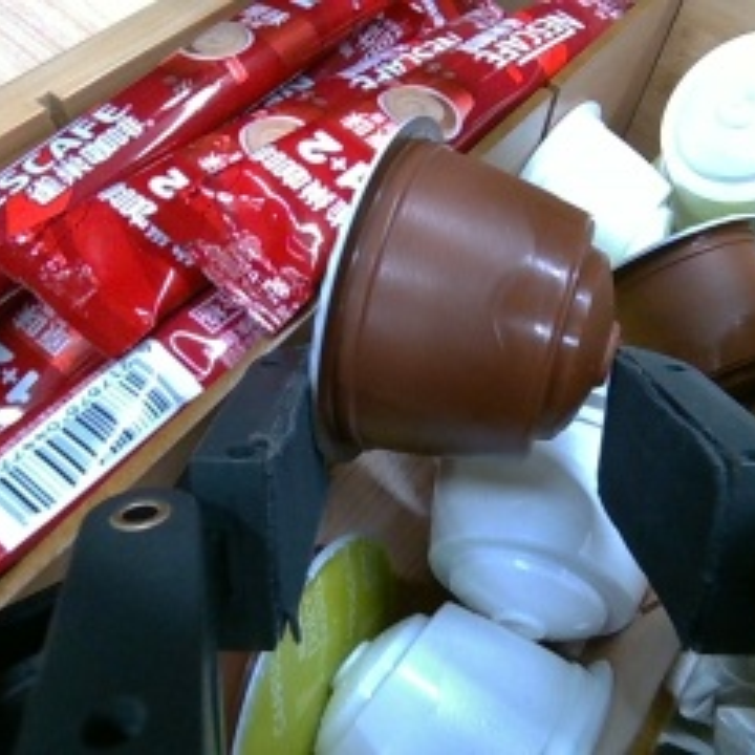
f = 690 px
Query: To grasp the brown coffee capsule @ x=467, y=322, what opening width is needed in millimeters? Answer in JSON.
Result: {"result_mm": 37}
Query: I'd like the distance from the camera to the cup @ x=448, y=687. Measure in millimeters. Answer in JSON.
Result: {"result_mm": 97}
Query: Give me the range from the camera to the brown coffee capsule @ x=467, y=322. Measure in millimeters. Answer in JSON.
Result: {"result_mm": 84}
